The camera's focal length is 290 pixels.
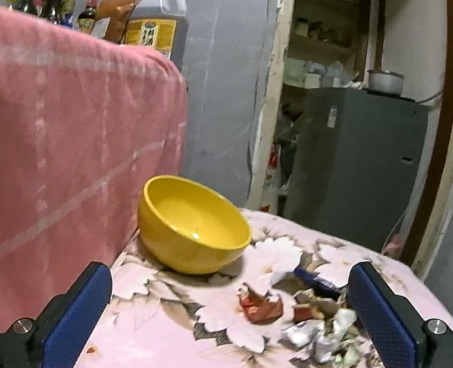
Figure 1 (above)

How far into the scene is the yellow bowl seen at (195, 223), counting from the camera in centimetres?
39.4 cm
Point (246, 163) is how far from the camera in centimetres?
79.2 cm
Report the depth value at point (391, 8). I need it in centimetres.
145.5 cm
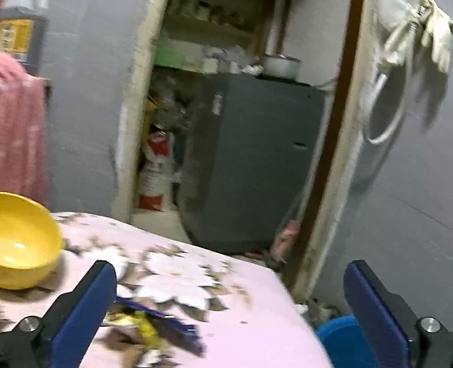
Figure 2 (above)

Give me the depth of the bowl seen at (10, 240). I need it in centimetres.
30.8 cm
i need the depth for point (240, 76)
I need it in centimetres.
110.5 cm
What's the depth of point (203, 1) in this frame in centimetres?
176.8 cm
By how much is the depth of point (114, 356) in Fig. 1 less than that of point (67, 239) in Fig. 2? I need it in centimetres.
19.4 cm
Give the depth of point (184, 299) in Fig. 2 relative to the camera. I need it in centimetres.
34.8 cm
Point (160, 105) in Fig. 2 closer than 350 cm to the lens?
Yep
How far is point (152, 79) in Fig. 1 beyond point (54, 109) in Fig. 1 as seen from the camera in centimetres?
21.2 cm
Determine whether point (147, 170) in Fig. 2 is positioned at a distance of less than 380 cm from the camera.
Yep
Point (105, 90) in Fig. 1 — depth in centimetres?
23.4 cm
